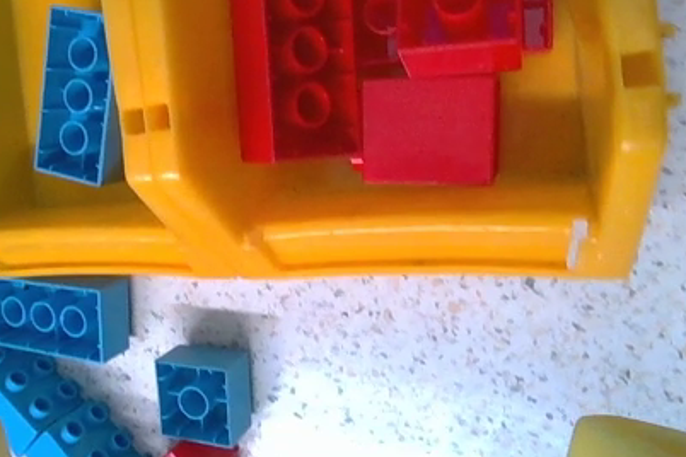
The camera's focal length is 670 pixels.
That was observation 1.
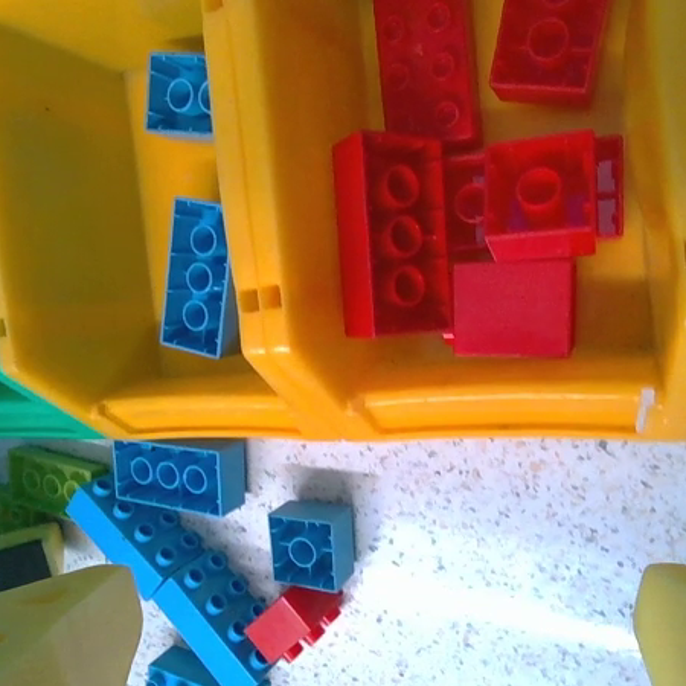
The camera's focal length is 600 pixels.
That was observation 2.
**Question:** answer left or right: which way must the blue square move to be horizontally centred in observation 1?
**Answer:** right

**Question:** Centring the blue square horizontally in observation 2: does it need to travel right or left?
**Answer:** right

